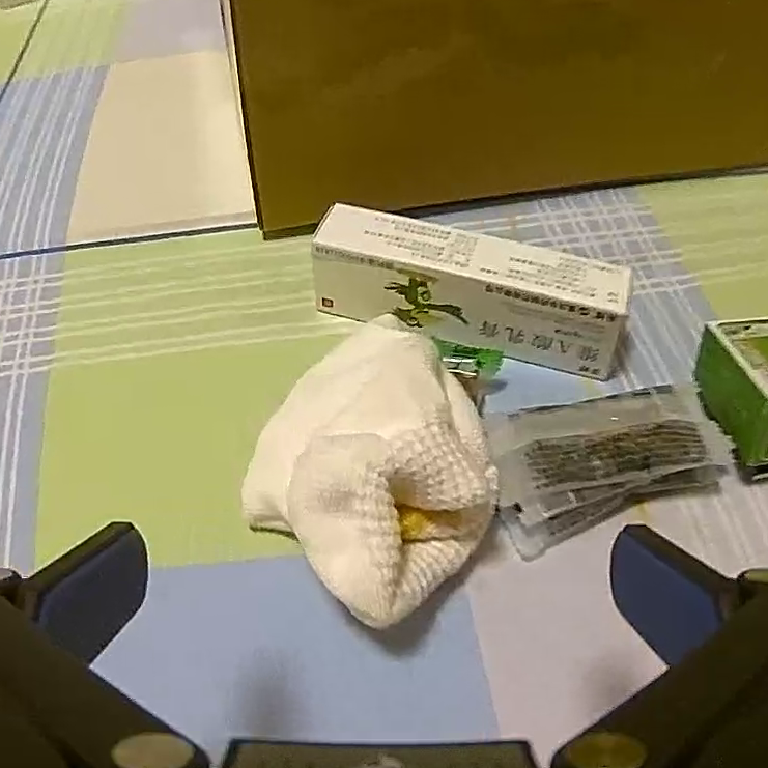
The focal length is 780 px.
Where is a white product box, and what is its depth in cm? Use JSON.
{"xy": [542, 306], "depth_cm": 28.8}
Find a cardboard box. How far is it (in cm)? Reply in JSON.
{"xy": [495, 16], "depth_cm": 28.8}
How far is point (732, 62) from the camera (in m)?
0.331
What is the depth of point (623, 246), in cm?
35.8
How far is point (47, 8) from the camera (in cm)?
51.7
